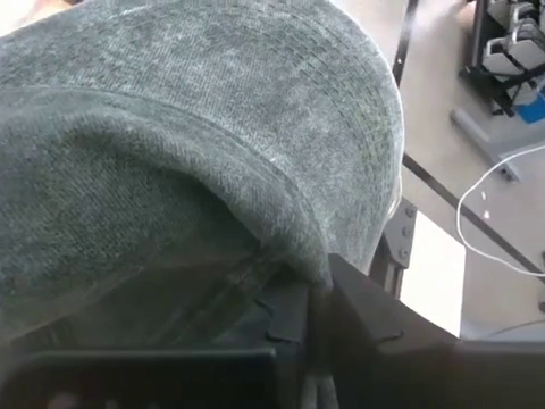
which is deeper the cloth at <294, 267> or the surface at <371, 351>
The cloth at <294, 267>
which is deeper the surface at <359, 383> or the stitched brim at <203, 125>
The stitched brim at <203, 125>
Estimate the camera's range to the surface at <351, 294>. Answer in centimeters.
7.7 centimeters
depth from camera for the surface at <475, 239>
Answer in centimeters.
201.0 centimeters
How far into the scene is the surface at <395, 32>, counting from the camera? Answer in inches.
84.9 inches
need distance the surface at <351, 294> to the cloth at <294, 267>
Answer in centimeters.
1.7 centimeters
